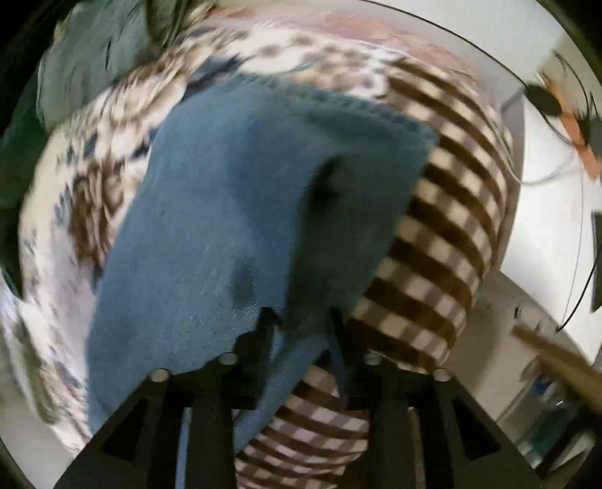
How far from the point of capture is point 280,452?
141mm

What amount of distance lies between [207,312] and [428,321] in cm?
14.0

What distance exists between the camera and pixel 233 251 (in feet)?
0.44

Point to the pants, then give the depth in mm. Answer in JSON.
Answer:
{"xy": [233, 210], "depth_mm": 134}

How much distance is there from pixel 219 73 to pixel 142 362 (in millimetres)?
262

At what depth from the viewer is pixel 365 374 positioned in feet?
0.23

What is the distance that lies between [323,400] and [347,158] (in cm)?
16.3

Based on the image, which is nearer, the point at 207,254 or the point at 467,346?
the point at 207,254

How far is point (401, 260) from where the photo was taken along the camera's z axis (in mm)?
129

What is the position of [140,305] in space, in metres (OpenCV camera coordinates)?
(-0.120, 0.038, 0.143)

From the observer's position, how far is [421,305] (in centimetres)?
12.8

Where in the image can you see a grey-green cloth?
(98, 45)

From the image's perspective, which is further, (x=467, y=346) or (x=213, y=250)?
(x=467, y=346)

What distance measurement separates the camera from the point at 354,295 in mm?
130

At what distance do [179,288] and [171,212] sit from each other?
5.5cm

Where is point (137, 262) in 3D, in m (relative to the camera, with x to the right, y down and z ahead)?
(-0.125, 0.006, 0.147)

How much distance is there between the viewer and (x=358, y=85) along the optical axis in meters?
0.14

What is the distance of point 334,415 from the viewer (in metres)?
0.14

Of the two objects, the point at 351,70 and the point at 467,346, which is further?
the point at 467,346
